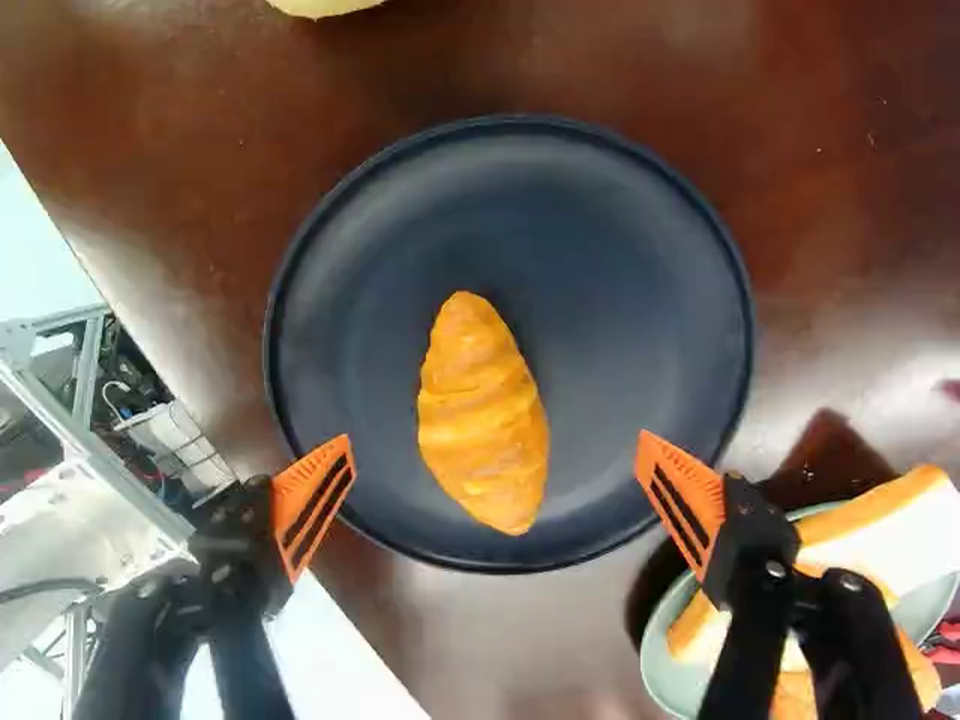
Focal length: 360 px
Should a planner that only sees the left half of the picture be able to grasp the dark plate @ (630, 300)? Format: JSON
Answer:
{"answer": "no"}
If the camera panned left, would the dark plate @ (630, 300)'s distance from the centre of the view grow? Format: JSON
Answer:
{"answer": "yes"}
